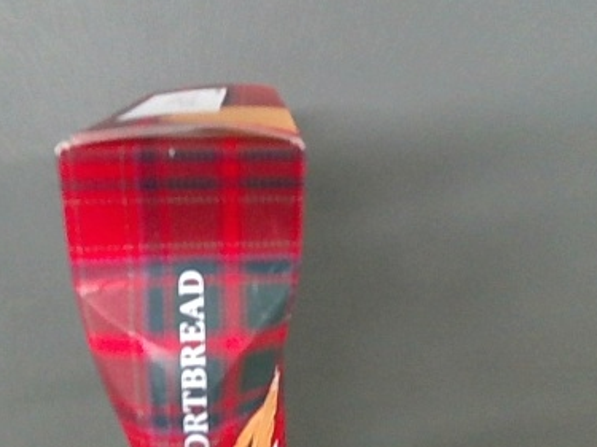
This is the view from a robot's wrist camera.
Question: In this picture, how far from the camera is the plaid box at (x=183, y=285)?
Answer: 9.9 centimetres

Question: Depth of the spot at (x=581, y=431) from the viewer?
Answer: 36.8 centimetres

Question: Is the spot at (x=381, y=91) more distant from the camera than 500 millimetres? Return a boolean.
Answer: False

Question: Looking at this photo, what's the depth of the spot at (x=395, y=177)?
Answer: 31.6 centimetres

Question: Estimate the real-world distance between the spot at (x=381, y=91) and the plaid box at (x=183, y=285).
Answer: 22.6 centimetres

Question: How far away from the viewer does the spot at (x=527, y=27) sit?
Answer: 31.1 centimetres

